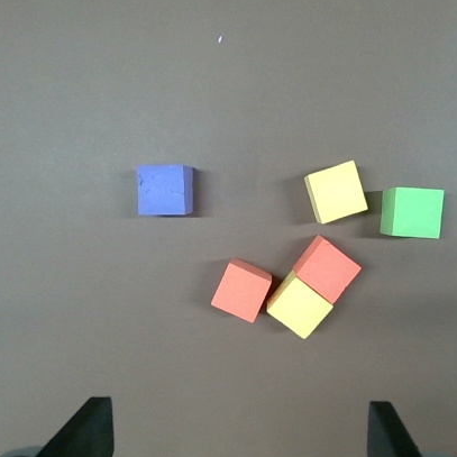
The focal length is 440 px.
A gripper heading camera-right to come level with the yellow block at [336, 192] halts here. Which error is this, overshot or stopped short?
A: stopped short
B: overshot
A
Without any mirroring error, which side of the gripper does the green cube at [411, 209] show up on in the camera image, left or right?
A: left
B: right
B
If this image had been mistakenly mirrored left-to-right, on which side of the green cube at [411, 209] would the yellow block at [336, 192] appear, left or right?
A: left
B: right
B
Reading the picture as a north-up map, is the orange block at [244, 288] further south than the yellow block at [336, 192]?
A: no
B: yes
B
